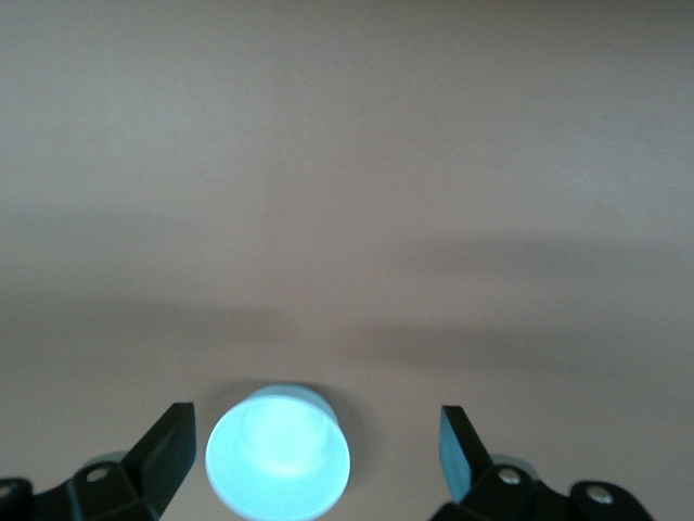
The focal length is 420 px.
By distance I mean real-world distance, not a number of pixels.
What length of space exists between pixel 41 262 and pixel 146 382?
5.54 inches

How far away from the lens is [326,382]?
0.379 m

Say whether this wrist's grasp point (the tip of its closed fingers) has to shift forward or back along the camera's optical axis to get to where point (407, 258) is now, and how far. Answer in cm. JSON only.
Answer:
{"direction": "forward", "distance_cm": 19.2}

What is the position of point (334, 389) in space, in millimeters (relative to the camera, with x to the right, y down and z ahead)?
(-14, 115, 380)

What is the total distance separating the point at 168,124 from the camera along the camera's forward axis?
1.120 feet

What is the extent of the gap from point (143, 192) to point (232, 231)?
0.268 ft

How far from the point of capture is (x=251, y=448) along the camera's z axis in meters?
0.391

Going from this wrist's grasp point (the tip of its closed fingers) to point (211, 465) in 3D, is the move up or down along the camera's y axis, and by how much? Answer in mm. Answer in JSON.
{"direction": "down", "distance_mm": 111}

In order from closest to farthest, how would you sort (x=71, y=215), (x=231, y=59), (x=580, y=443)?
(x=231, y=59)
(x=71, y=215)
(x=580, y=443)

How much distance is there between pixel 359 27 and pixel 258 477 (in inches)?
15.59

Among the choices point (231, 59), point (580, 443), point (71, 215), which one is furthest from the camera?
point (580, 443)

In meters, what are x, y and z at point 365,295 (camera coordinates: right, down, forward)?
(0.014, 0.029, 0.363)

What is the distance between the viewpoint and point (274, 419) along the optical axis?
0.387 metres

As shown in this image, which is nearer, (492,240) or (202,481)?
(492,240)

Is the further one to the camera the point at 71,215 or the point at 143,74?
the point at 71,215

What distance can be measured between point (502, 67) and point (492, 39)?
0.022 m

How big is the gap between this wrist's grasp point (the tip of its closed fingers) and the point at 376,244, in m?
0.208

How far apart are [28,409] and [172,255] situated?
0.692 feet

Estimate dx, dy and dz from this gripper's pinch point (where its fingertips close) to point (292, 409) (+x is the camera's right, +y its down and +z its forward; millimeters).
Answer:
(-42, 75, 220)

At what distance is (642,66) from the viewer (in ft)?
1.056

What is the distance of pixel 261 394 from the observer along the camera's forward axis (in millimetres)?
351

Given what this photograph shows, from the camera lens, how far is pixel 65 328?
377mm

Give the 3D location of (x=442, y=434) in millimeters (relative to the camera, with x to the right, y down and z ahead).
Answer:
(32, 60, 144)

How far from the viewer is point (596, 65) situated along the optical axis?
323mm

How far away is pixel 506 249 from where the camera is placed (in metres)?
0.352

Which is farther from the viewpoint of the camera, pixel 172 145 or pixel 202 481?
pixel 202 481

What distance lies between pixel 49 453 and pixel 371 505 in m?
0.314
